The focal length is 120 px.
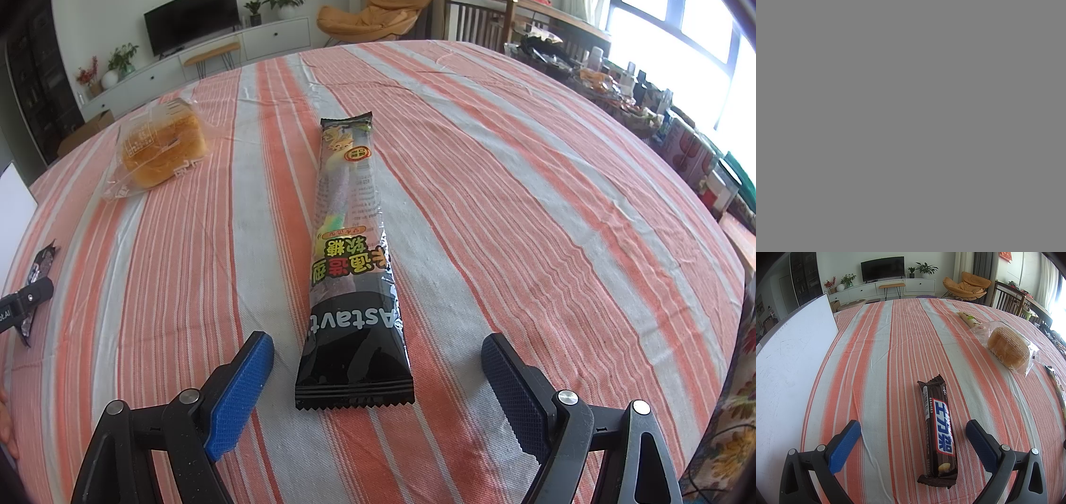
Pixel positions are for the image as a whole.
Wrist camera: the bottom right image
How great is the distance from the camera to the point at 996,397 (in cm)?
12.5

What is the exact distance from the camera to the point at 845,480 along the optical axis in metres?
0.072

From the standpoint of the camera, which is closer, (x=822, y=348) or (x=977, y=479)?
(x=977, y=479)

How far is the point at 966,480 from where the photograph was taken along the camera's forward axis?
72mm

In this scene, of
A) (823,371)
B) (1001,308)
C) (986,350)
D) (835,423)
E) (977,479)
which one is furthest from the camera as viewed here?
(1001,308)

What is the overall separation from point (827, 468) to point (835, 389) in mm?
113

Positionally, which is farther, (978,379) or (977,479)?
(978,379)

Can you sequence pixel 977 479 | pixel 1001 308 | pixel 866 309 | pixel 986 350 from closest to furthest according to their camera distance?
pixel 977 479 → pixel 986 350 → pixel 866 309 → pixel 1001 308

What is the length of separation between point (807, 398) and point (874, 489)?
0.140 metres

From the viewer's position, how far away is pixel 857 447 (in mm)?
95

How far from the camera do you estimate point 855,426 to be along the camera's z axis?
97 millimetres

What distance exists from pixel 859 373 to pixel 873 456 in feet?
0.336

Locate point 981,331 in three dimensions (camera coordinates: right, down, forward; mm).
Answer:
(131, -88, 193)

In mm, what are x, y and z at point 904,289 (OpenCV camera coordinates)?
(-128, -1792, 2047)

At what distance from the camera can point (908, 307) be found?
11.91 inches

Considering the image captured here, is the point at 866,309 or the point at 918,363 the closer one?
the point at 918,363

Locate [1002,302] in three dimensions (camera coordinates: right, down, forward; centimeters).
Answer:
(156.2, -132.8, 138.4)

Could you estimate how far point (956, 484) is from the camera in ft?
0.234

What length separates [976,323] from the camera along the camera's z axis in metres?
0.217

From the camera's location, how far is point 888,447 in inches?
3.80

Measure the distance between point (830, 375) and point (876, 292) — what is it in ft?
8.575

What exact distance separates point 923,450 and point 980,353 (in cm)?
16.7

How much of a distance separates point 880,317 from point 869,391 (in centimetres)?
20.9
